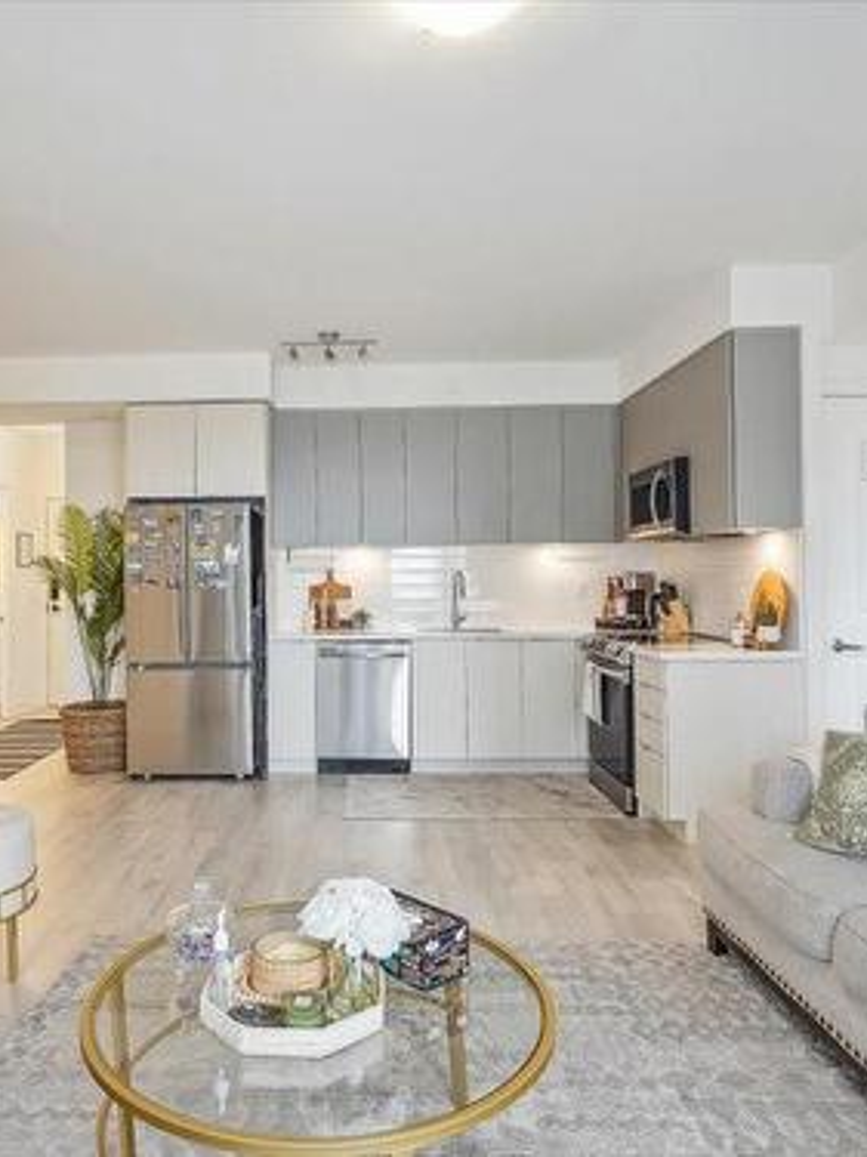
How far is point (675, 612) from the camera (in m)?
5.008
